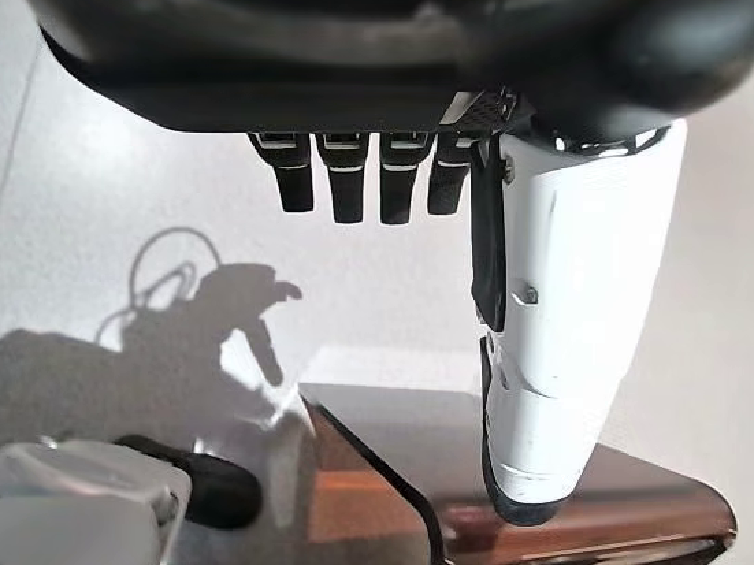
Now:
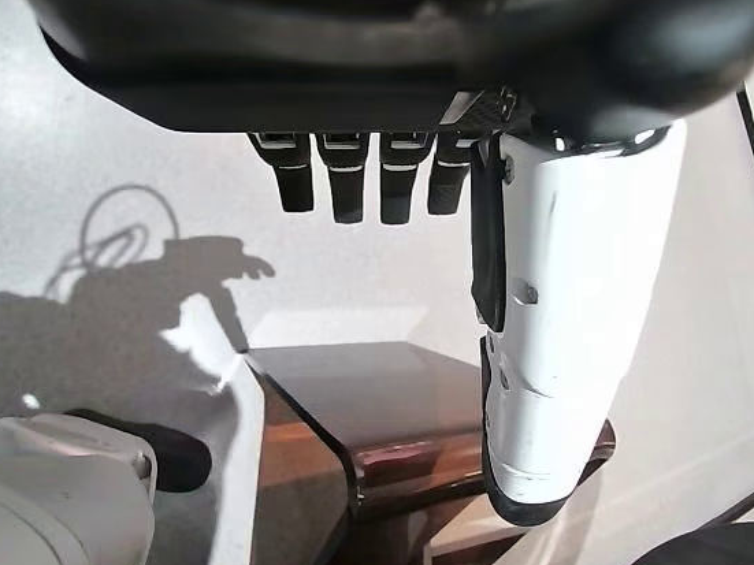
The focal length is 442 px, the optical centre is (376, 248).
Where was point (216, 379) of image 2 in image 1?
[269, 413]
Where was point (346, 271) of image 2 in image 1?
[406, 309]
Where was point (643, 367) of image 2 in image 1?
[731, 442]
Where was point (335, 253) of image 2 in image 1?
[396, 290]
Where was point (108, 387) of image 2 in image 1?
[161, 413]
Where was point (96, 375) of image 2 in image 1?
[151, 399]
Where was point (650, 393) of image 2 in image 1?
[740, 473]
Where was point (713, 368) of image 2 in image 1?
out of view
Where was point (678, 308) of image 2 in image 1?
out of view
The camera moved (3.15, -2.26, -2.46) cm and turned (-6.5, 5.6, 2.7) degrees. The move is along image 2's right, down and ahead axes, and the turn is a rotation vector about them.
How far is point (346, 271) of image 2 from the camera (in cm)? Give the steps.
Match in image 1: (406, 309)
Lens distortion: small
With the camera's turn undone = (406, 309) rotated by (6.5, -5.6, -2.7) degrees = (364, 258)
Parallax in x = 364 − 346 = 18 px
Pixels from centre = 364 − 376 = -12 px
Depth = (focal length × move right − pixels from centre × move ahead) / parallax = (442 × 3.15 − (-12) × (-2.46)) / 18 = (1392.3 − 29.52) / 18 = 1362.78 / 18 = 75.7 cm
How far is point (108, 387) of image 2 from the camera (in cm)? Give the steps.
Match in image 1: (161, 413)
Lens distortion: small
With the camera's turn undone = (161, 413) rotated by (6.5, -5.6, -2.7) degrees = (121, 376)
Parallax in x = 121 − 108 = 13 px
Pixels from centre = 121 − 376 = -255 px
Depth = (focal length × move right − pixels from centre × move ahead) / parallax = (442 × 3.15 − (-255) × (-2.46)) / 13 = (1392.3 − 627.3) / 13 = 765 / 13 = 58.8 cm
